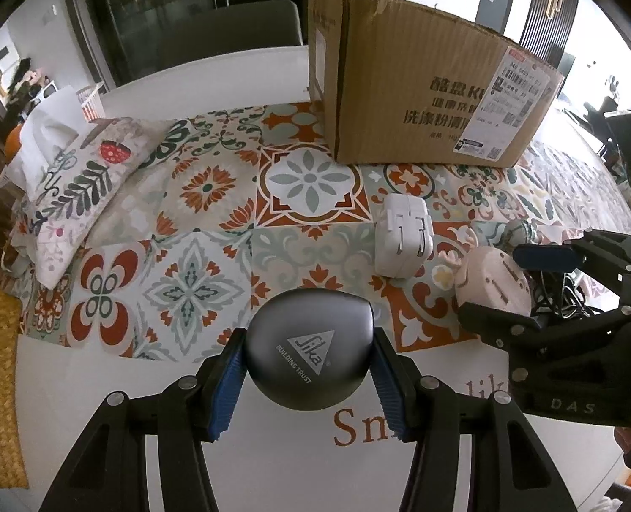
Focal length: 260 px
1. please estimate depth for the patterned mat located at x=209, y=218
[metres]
0.200
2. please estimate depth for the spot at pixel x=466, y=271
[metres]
0.148
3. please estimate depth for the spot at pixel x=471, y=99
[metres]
0.161
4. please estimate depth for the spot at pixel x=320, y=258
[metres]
0.185
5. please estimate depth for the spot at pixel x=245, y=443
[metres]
0.126
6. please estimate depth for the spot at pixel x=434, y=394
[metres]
0.065
